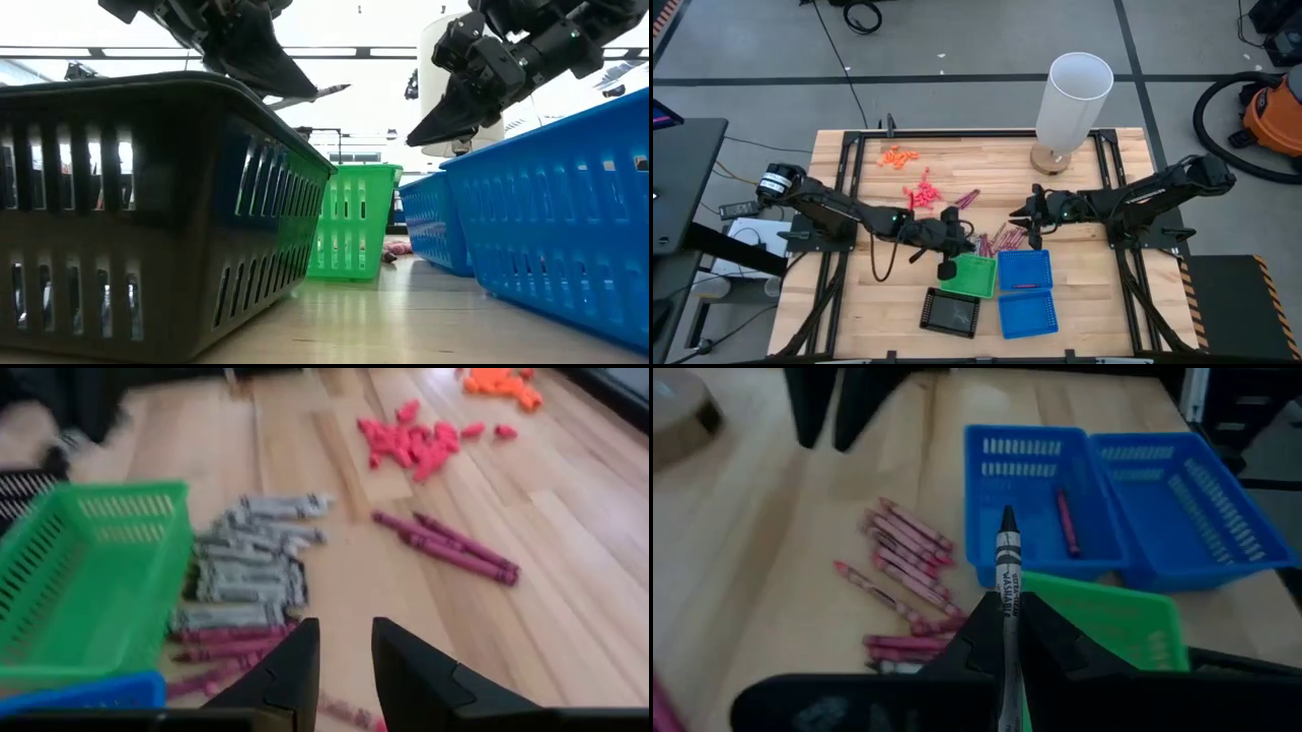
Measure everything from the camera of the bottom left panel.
Input: The green tray at 61,576, left or right of the fingertips, and how much? Measure in inches. Just the number. Use signs: + is right.
Output: -7.9
Input: Along the gripper's pointing direction, would the green tray at 61,576 lie beyond a 9.3 inches advance?
Output: no
